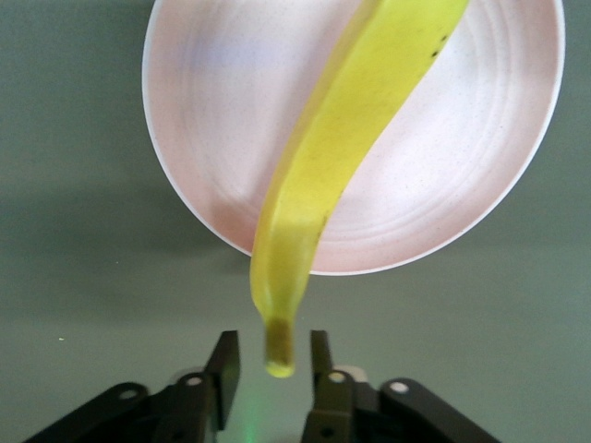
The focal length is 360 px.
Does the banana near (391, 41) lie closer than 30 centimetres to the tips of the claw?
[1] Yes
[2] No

[1]

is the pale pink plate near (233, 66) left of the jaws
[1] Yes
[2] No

[1]

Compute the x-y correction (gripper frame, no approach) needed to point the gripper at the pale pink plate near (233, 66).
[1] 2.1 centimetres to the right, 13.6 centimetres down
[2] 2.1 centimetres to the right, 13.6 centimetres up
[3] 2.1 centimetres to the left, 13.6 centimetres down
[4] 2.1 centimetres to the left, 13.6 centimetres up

[4]

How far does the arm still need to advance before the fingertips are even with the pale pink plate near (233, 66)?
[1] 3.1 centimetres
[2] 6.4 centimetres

[1]

